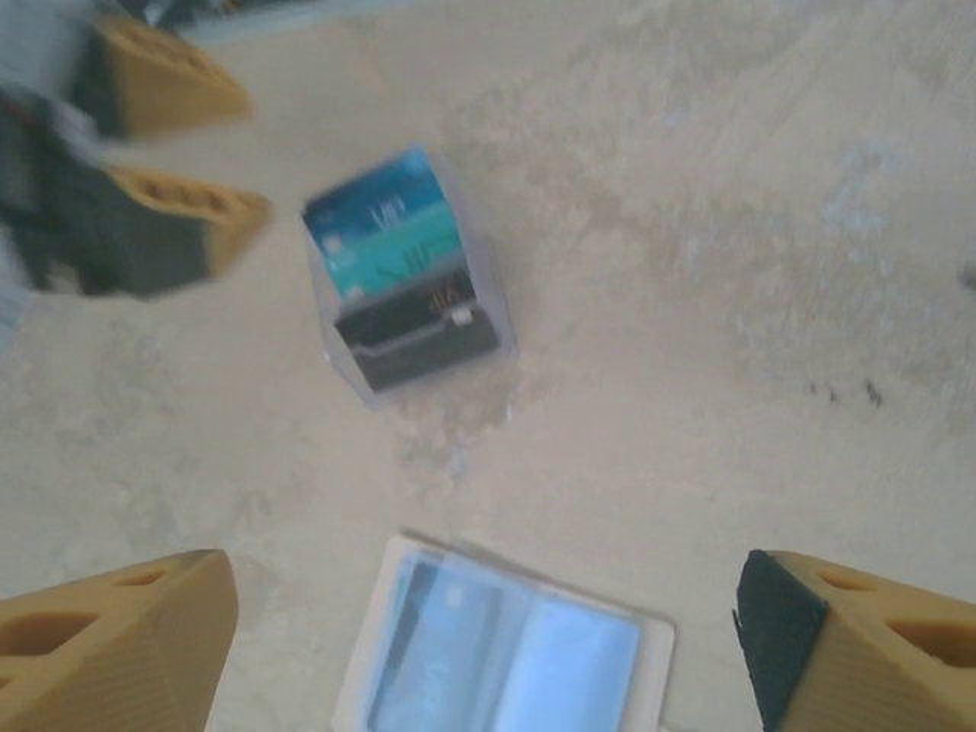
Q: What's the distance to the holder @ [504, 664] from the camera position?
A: Estimated at 30 centimetres.
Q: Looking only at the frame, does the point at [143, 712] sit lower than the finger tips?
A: Yes.
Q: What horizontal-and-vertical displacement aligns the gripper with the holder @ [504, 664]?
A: 1 centimetre right and 19 centimetres down, roughly.
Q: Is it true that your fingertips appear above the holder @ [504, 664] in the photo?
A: Yes.
